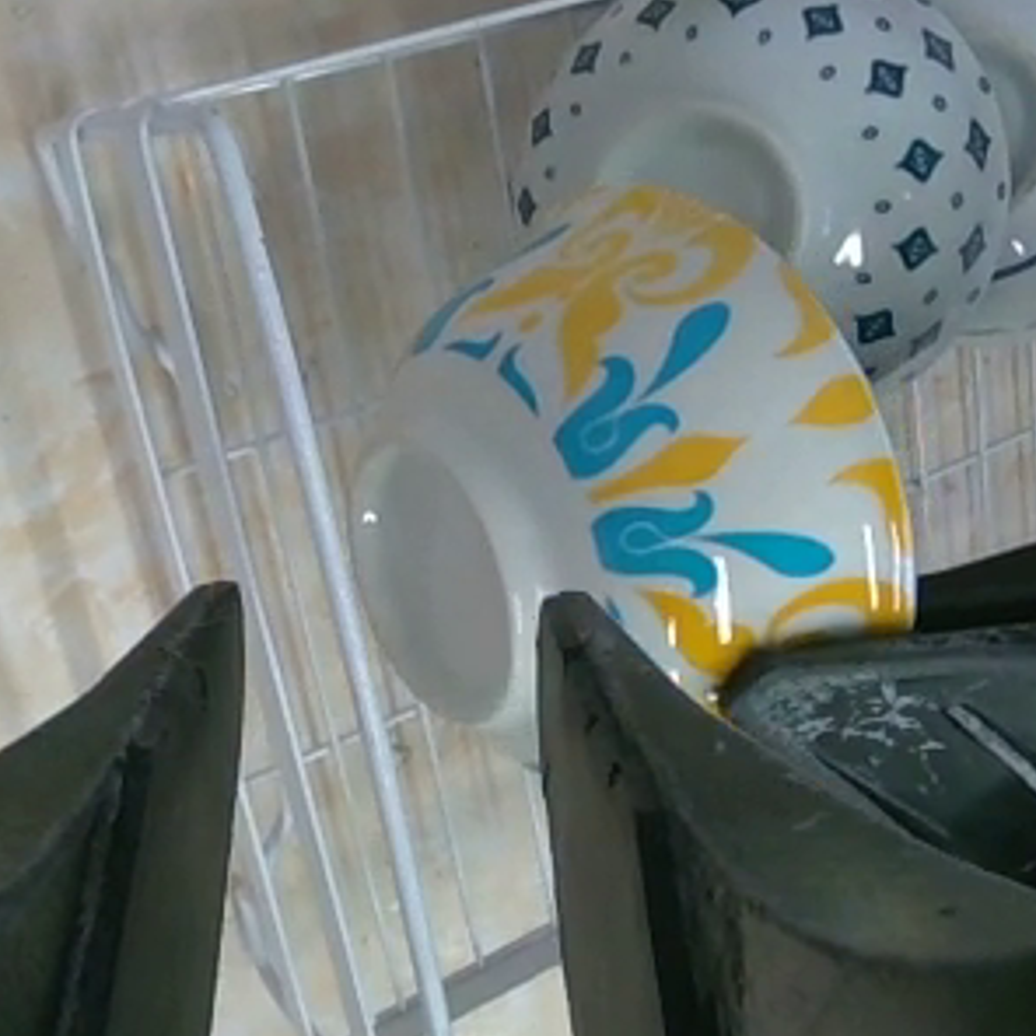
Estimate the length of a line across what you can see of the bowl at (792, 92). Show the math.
Actual size ≈ 10.2 cm
Edges: (580, 42), (1003, 229)
Apparent size = √((1003 − 580)² + (229 − 42)²) = 462 px
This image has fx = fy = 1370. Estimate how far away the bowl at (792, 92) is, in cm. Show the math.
Distance from the camera = focal length × actual size / apparent size = 1370 × 10.2 / 462 = 30.2 cm
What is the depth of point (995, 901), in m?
0.071
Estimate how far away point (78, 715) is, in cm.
10.8
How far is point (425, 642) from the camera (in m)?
0.249
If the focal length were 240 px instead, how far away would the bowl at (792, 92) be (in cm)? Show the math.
Distance from the camera = focal length × actual size / apparent size = 240 × 10.2 / 462 = 5.3 cm
